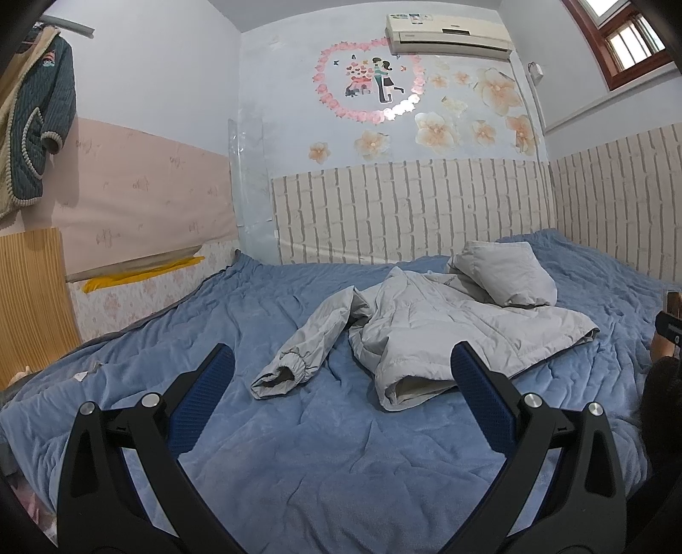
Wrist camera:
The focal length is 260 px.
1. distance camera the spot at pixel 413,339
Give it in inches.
15.6 in
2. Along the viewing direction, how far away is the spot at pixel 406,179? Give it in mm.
1497 mm
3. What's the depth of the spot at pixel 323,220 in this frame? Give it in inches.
64.6 in
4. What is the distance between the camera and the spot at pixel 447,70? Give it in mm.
1271 mm
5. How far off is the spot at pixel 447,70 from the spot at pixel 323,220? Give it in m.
1.374 m
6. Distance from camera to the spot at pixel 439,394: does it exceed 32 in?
No
